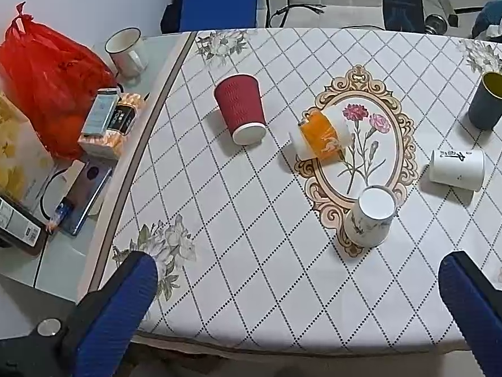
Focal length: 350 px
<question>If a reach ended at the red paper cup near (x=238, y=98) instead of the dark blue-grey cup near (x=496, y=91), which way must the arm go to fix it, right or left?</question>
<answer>Right.</answer>
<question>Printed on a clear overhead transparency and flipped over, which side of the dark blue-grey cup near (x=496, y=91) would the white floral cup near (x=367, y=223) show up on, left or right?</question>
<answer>Right.</answer>
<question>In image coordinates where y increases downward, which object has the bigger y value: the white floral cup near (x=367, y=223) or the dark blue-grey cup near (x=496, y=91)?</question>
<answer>The white floral cup.</answer>
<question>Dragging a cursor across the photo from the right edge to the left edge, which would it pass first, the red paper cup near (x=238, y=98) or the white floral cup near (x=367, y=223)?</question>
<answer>The white floral cup.</answer>
